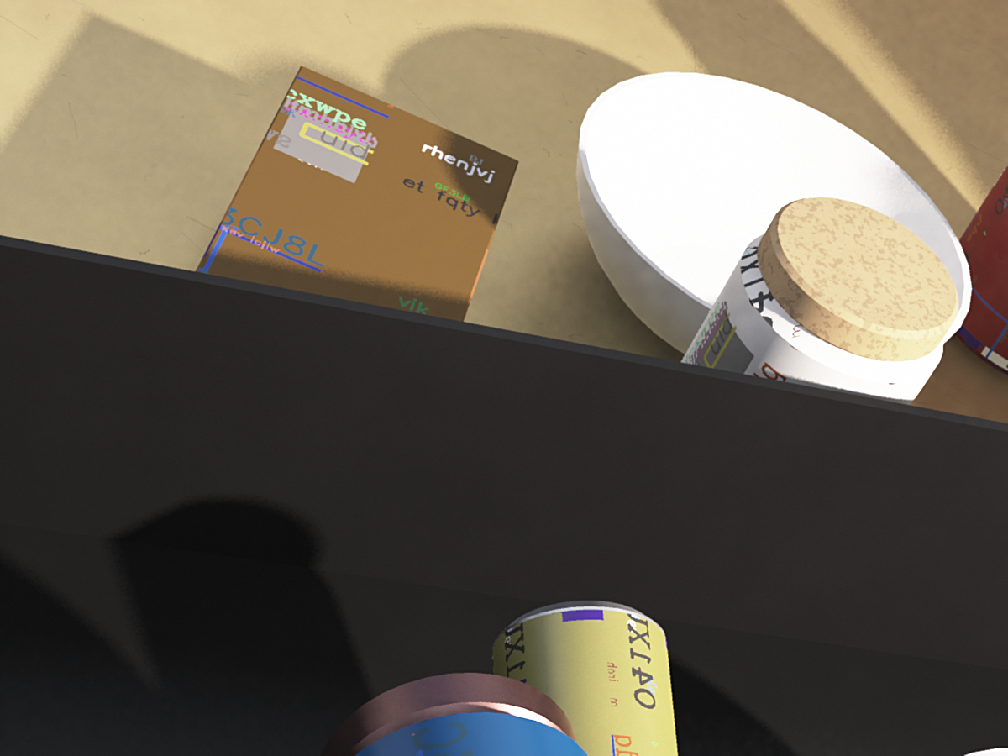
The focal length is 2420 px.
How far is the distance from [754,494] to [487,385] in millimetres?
114

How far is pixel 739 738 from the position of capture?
2.781 ft

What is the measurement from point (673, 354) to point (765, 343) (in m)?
0.16

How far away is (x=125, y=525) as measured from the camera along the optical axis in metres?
0.80

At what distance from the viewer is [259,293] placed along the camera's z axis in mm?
740

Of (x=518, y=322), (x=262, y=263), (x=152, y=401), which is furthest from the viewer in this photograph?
(x=518, y=322)

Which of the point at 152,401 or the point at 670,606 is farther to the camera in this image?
the point at 670,606

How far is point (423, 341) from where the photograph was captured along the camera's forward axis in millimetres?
764

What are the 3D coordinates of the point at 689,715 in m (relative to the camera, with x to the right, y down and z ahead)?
(0.065, 0.118, 0.847)

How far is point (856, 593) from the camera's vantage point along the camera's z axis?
883 mm

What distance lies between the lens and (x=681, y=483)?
2.716 feet

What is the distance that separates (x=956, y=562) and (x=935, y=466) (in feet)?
0.18

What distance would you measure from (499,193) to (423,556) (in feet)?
0.55

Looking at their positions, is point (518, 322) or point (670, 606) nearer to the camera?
point (670, 606)

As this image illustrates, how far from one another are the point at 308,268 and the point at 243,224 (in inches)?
1.13

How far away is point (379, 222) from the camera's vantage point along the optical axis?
0.89m

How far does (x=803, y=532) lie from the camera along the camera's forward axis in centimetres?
85.5

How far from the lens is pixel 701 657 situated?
0.87m

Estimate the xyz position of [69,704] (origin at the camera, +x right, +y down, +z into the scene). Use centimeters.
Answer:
(-13.5, 10.1, 75.0)

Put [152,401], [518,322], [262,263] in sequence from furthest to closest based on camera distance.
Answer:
[518,322]
[262,263]
[152,401]

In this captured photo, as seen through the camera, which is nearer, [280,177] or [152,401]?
[152,401]

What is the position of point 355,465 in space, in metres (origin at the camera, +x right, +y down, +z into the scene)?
(-0.049, 0.029, 0.799)
